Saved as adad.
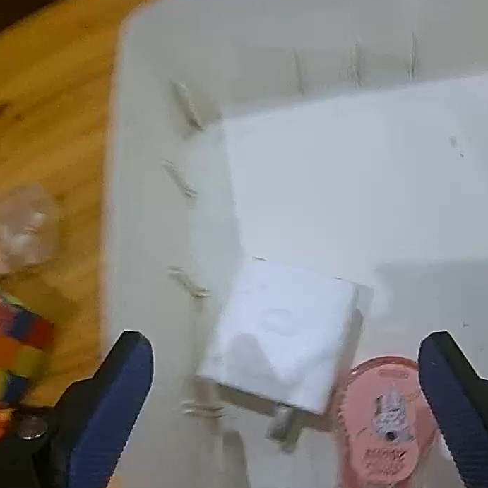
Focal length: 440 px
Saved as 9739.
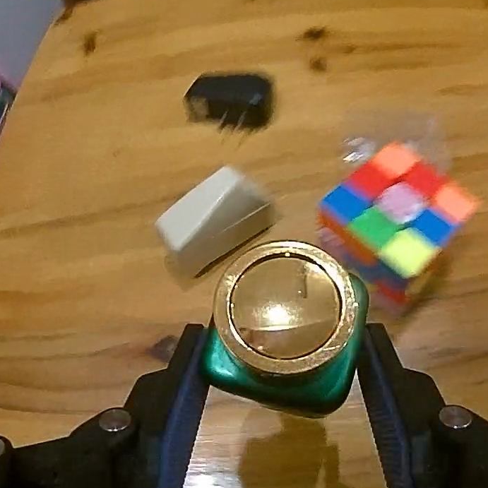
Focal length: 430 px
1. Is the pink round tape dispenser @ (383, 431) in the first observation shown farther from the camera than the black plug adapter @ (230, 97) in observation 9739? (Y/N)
N
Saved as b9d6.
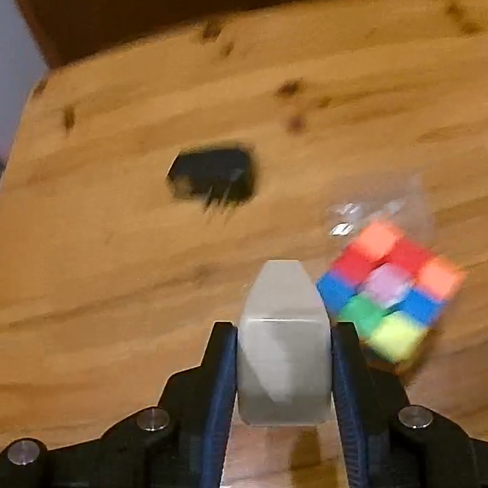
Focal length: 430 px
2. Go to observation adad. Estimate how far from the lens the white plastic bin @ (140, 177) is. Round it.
around 17 centimetres
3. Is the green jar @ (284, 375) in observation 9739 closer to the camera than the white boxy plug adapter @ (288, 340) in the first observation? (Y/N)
Y
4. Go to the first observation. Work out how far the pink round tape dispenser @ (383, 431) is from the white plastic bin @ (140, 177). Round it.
around 14 centimetres
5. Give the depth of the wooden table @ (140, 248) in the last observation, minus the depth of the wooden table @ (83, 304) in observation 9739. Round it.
6 centimetres
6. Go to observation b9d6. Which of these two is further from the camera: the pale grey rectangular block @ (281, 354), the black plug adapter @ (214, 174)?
the black plug adapter
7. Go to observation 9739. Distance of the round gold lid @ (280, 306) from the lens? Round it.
around 10 centimetres
